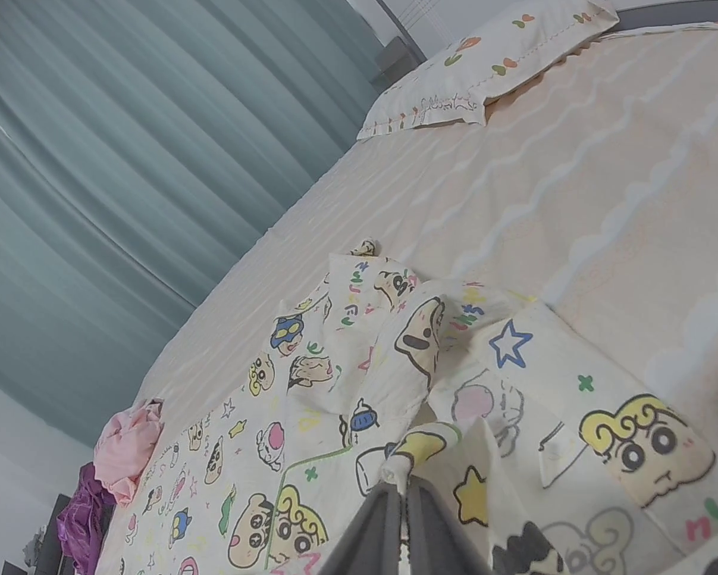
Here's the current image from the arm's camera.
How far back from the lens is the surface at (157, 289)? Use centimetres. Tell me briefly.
152.5 cm, roughly.

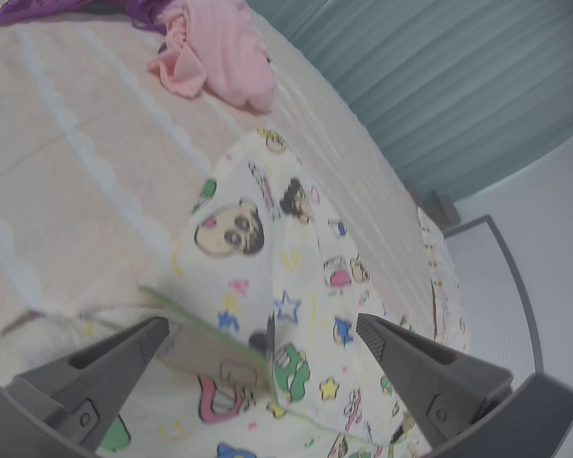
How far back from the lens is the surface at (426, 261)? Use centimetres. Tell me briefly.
75.6 cm, roughly.

